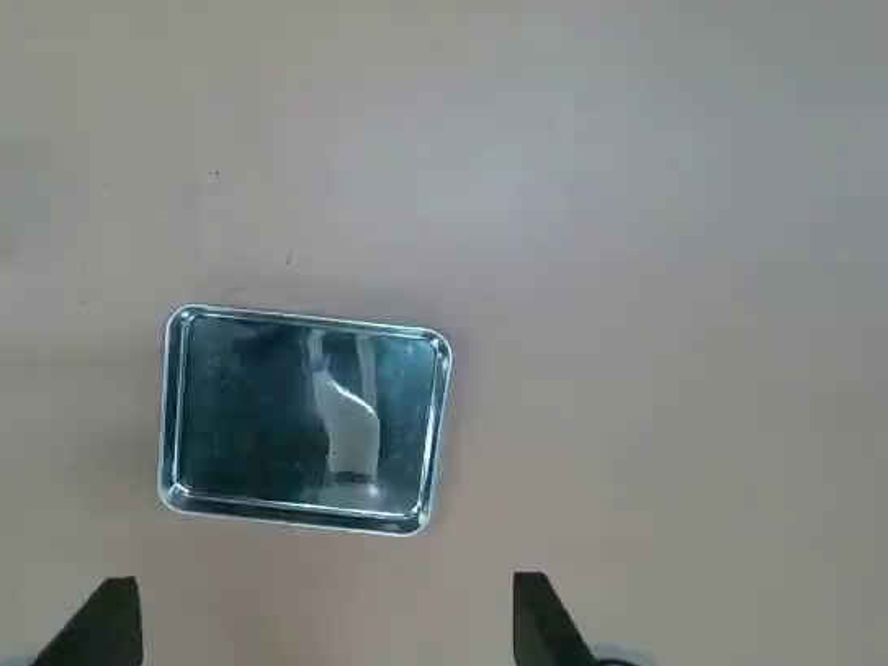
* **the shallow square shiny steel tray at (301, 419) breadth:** 26.8 cm
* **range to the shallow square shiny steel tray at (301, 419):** 61.0 cm
